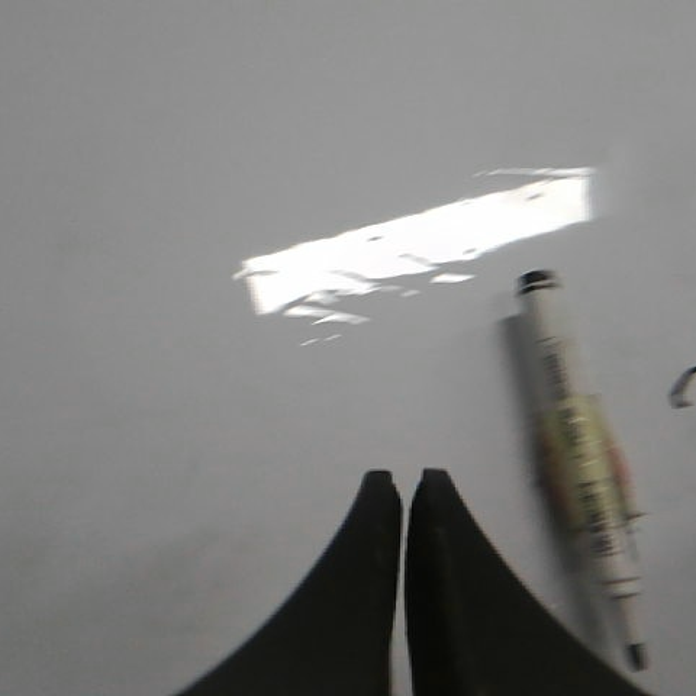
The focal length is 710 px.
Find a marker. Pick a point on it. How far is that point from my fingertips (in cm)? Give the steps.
Where the fingertips would meet: at (402, 522), depth ~ 11.6 cm
Marker: at (586, 470), depth ~ 23.5 cm
Ahead = object depth - fingertip depth = 23.5 - 11.6 = 11.9 cm
Right of the fingertips ~ 6.0 cm
Down from the fingertips ~ 1.7 cm
Total distance = sqrt(ahead**2 + right**2 + down**2) = sqrt(11.9**2 + 6.0**2 + 1.7**2) = 13.4 cm
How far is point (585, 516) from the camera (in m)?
0.236
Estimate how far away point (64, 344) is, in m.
0.243
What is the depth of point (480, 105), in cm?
31.6
